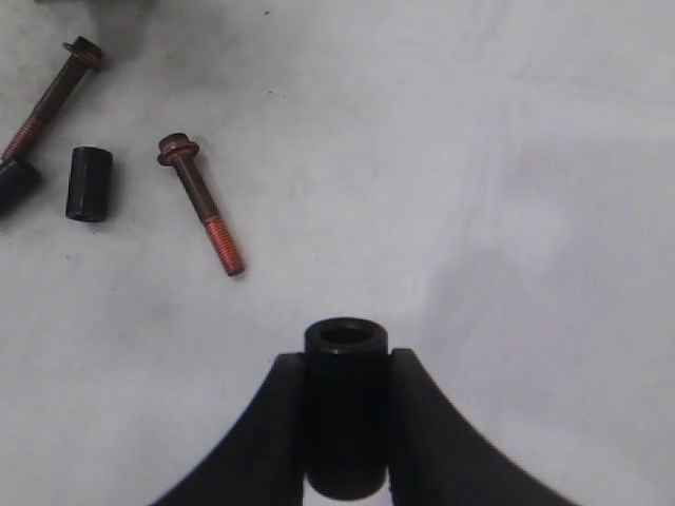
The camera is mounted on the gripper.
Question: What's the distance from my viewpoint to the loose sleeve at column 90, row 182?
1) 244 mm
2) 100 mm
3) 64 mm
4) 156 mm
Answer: 1

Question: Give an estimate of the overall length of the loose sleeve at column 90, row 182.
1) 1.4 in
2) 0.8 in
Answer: 1

